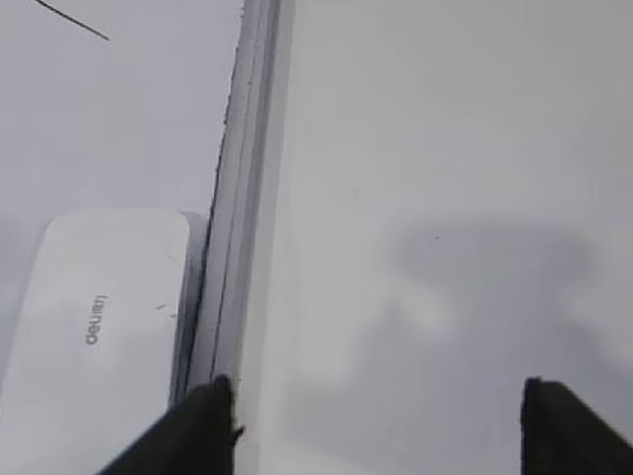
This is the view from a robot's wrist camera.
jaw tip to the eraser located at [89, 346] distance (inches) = 7.9
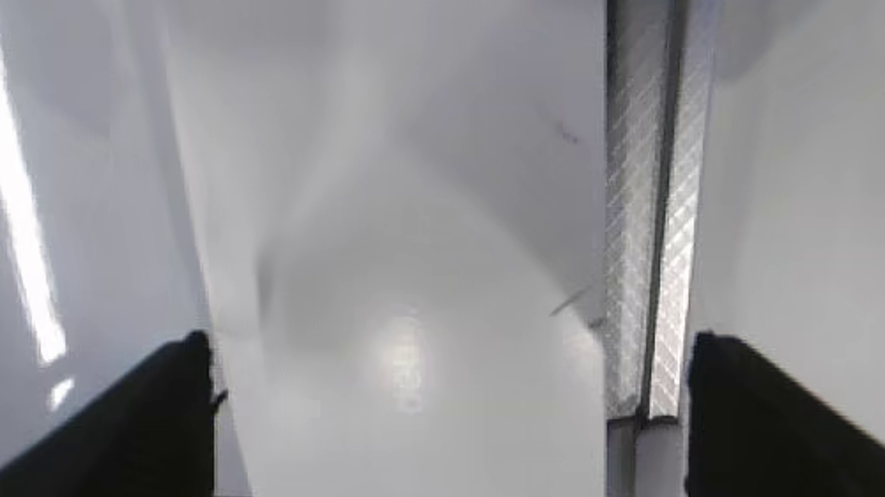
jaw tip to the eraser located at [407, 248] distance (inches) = 0.9
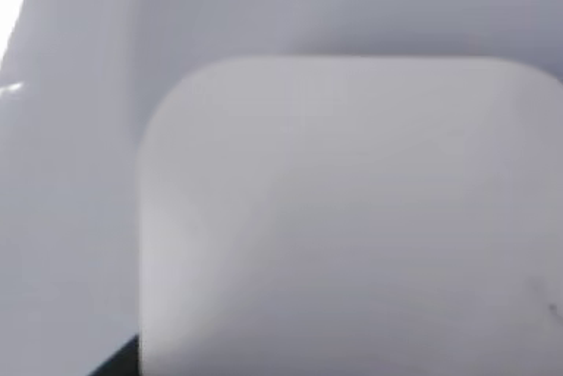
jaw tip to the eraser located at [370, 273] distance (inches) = 1.2
